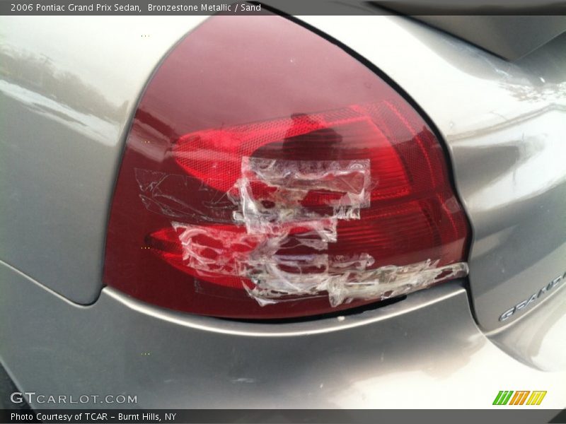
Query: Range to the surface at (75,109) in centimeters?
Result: About 97.9 cm
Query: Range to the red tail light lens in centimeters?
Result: About 91.5 cm
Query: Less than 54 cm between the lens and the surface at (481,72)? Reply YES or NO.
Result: NO
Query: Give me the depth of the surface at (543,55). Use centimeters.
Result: About 109.7 cm
